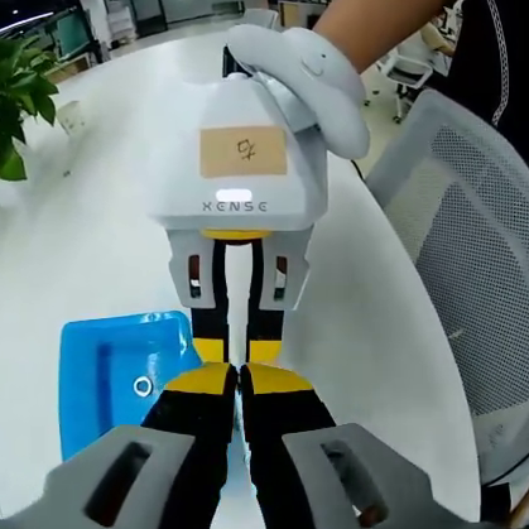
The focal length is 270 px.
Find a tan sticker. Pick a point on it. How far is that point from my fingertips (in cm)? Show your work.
Where the fingertips would meet: pixel (243, 368), depth ≈ 11.6 cm
Tan sticker: pixel (232, 150), depth ≈ 7.5 cm
Forward = object depth - fingertip depth = 7.5 - 11.6 = -4.1 cm
Right of the fingertips ≈ -0.4 cm
Down from the fingertips ≈ -8.6 cm
Straight-line distance = √(forward² + right² + down²) = √((-4.1)² + (-0.4)² + (-8.6)²) = 9.5 cm
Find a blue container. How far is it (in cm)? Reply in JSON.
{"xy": [120, 361], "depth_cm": 22.4}
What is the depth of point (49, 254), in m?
0.320
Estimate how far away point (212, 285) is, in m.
0.158
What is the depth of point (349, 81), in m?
0.064
